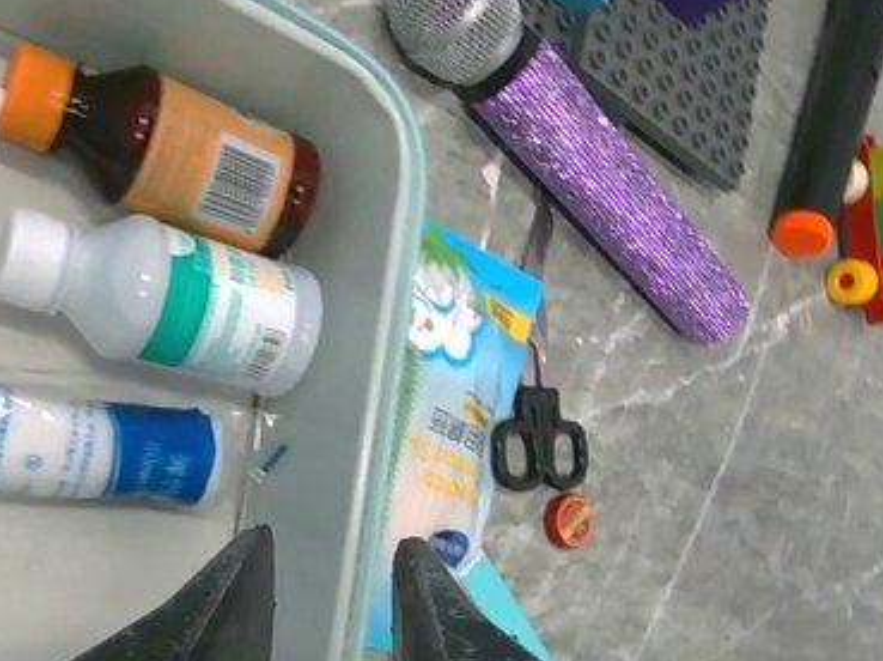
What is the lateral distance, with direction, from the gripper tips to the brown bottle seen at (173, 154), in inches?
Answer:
Approximately 2.2 in to the left.
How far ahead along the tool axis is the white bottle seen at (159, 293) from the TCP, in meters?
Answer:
That'd be 0.130 m.
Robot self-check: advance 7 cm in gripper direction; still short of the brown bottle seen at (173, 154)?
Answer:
yes
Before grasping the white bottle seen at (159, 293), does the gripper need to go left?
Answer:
yes
